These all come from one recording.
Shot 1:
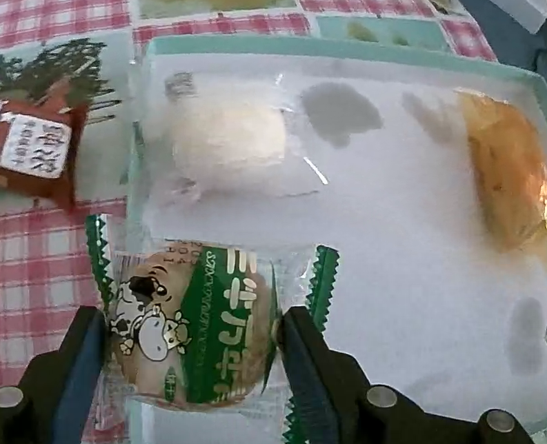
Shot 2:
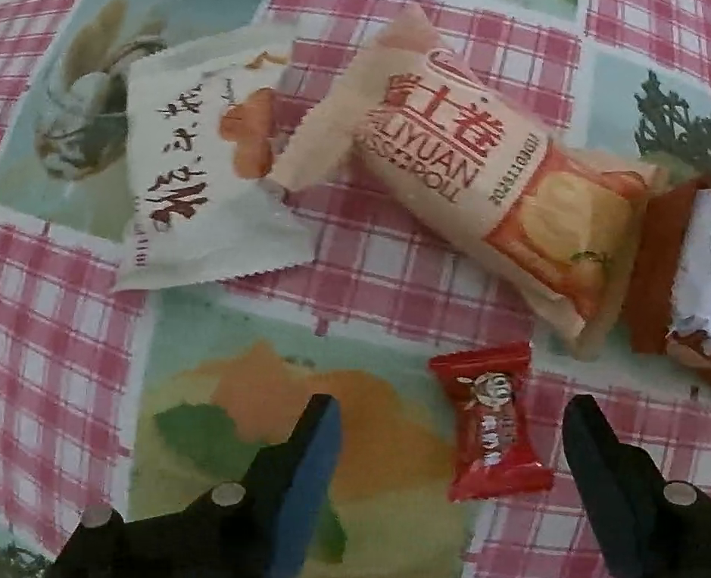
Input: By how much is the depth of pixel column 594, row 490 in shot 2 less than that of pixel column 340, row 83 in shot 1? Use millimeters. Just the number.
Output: 171
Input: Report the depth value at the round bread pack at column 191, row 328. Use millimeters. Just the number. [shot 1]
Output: 106
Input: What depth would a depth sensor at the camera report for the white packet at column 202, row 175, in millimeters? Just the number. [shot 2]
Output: 126
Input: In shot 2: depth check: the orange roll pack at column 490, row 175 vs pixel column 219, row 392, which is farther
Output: pixel column 219, row 392
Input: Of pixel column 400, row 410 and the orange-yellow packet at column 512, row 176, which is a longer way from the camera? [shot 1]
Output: orange-yellow packet at column 512, row 176
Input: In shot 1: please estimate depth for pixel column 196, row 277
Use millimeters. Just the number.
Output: 110
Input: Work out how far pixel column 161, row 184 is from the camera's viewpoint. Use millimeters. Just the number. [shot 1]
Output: 182
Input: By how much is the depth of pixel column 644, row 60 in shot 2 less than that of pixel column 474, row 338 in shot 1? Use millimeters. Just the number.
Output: 74
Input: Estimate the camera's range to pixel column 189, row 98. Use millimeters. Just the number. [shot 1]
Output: 176
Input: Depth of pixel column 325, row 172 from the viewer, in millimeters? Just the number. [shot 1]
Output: 227
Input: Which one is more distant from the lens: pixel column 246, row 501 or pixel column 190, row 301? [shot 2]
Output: pixel column 190, row 301
